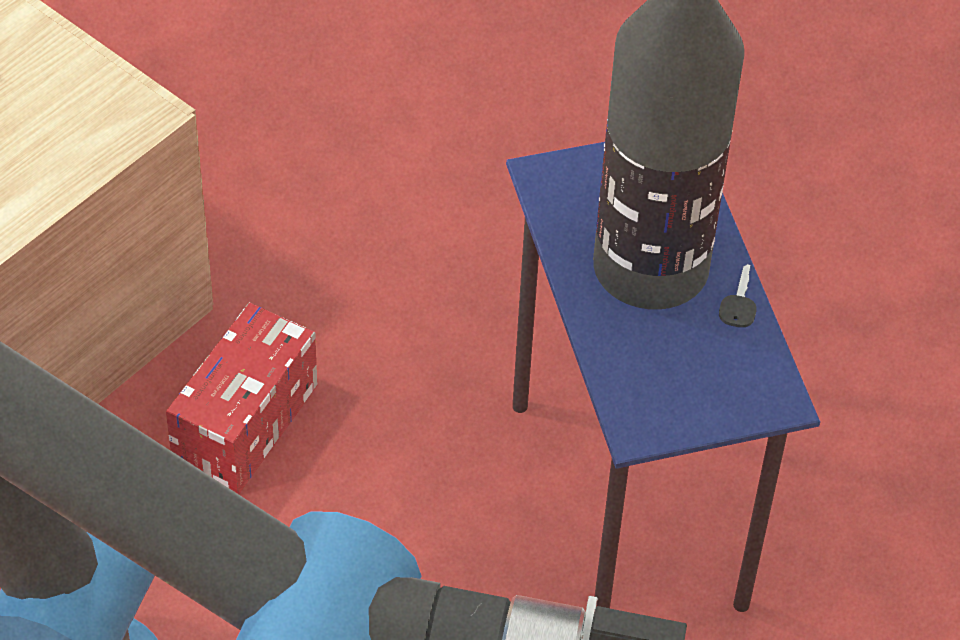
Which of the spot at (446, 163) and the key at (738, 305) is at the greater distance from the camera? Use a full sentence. Of the spot at (446, 163) and the key at (738, 305), the more remote from the camera is the spot at (446, 163).
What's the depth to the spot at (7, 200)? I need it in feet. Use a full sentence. In camera coordinates, the spot at (7, 200) has a depth of 6.4 ft.
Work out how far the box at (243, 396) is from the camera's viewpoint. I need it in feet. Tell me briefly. The box at (243, 396) sits 6.7 ft from the camera.
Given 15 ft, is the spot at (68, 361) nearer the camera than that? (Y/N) Y
